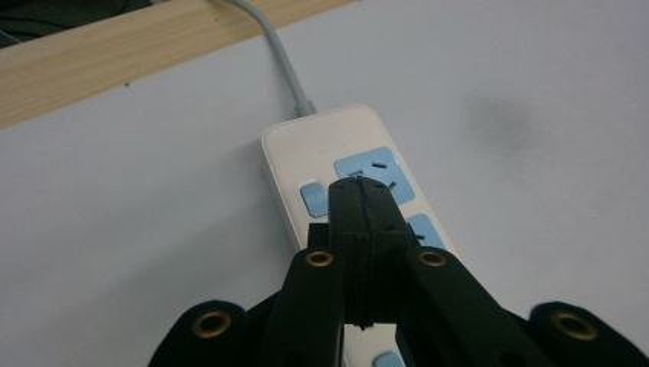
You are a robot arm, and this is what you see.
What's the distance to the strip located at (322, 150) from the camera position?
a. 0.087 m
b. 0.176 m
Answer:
b.
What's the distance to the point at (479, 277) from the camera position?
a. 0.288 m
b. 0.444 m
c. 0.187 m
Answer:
c.
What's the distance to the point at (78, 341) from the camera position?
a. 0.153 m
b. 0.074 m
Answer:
a.
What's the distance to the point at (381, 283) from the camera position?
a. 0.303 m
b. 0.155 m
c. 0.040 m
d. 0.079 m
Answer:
d.
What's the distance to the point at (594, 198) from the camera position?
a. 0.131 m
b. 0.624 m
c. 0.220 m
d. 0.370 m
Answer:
c.
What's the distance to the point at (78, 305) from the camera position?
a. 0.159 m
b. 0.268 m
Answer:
a.
